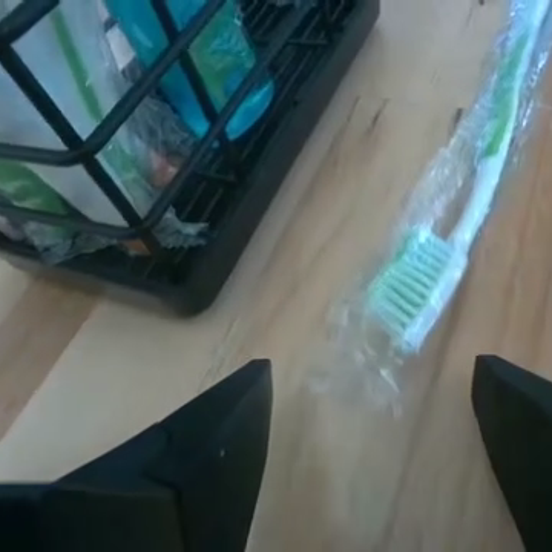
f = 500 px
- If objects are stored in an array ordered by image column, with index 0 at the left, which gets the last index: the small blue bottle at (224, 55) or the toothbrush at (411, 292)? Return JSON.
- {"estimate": "the toothbrush"}
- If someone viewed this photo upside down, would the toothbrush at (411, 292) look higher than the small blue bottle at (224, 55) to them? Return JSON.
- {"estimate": "yes"}
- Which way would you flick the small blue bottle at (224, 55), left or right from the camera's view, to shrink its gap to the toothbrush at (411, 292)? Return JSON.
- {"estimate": "right"}
